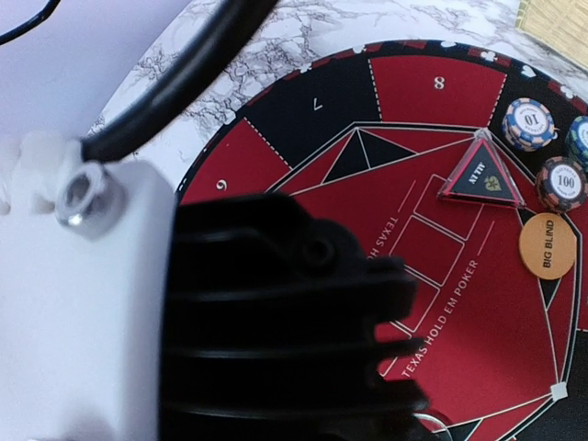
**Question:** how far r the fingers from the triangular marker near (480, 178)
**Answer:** About 0.199 m

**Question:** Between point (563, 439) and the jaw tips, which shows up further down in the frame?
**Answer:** Point (563, 439)

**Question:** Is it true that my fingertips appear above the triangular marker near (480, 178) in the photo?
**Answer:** No

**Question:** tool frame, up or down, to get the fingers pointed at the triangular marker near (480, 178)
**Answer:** Up

